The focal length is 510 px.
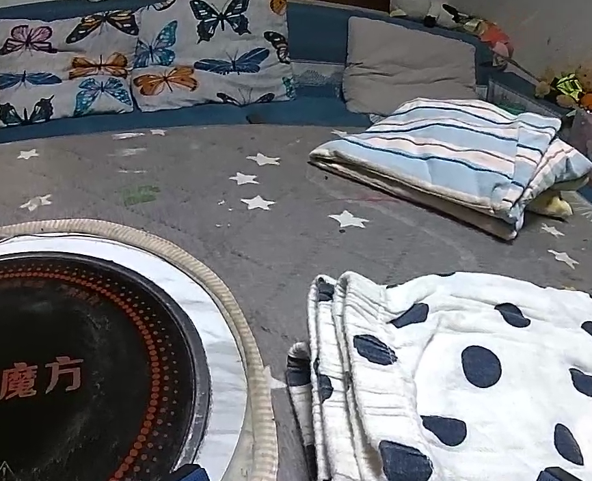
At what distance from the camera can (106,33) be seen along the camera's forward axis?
5.222ft

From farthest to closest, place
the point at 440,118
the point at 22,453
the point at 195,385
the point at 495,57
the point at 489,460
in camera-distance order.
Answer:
the point at 495,57, the point at 440,118, the point at 195,385, the point at 22,453, the point at 489,460

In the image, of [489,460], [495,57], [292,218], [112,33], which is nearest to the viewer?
[489,460]

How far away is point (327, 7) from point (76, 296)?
1.981 metres

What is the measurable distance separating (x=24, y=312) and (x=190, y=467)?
0.193m

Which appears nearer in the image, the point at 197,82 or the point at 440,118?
the point at 440,118

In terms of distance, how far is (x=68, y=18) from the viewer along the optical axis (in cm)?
156.2

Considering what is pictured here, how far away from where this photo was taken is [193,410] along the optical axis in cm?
22.3

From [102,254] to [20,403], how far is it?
129 mm

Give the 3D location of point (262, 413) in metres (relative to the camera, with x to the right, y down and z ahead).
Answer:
(-0.017, 0.078, 0.223)

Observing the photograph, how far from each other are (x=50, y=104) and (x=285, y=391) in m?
1.557

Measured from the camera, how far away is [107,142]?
48.4cm

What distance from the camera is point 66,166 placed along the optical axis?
42.8 centimetres

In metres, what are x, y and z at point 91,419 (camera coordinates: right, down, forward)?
(-0.096, 0.077, 0.211)

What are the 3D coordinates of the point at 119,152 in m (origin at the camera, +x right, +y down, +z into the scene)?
(-0.167, -0.088, 0.461)

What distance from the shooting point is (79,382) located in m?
0.229

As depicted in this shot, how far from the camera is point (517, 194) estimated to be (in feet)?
1.305

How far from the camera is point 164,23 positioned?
5.443 ft

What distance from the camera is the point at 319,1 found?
2.210 meters

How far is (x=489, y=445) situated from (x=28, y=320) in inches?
9.78

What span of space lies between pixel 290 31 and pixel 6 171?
5.440 ft

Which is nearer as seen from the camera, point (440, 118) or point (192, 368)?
point (192, 368)

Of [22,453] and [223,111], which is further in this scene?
[223,111]
